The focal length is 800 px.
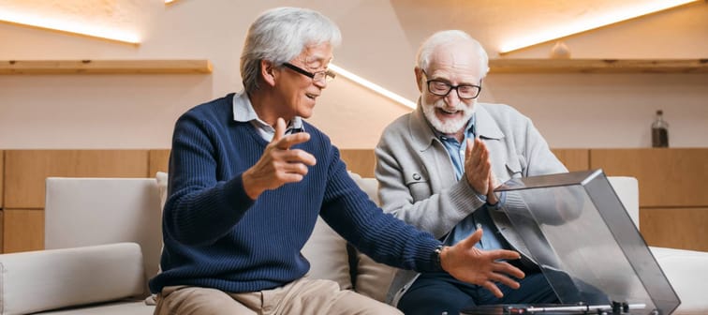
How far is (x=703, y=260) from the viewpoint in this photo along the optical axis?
2213 millimetres

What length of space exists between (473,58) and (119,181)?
1.20 metres

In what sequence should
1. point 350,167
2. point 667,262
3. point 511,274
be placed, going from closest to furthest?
point 511,274 < point 667,262 < point 350,167

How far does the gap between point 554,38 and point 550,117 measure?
49 cm

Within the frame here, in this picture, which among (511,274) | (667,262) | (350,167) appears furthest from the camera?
(350,167)

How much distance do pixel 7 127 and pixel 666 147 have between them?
3935 mm

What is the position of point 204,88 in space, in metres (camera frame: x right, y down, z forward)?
(-0.90, -0.42, 4.86)

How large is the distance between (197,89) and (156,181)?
7.65 ft

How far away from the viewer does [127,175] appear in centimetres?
441

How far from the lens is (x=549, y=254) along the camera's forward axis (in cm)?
158

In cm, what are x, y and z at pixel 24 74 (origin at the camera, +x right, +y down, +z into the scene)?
(-200, -50, 488)

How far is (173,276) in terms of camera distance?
5.87 ft

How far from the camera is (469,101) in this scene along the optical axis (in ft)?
7.57

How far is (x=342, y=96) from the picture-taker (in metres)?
4.92

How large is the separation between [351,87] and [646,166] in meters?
1.78

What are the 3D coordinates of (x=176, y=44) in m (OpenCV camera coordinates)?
(-1.08, -0.69, 4.90)

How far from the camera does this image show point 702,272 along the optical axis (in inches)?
87.0

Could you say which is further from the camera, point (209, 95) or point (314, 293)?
point (209, 95)

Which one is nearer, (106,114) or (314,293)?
(314,293)

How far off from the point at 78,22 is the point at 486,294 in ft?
12.1

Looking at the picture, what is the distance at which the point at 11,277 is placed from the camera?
7.13 feet

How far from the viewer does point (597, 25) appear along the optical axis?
493 centimetres

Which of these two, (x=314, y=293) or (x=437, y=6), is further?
(x=437, y=6)
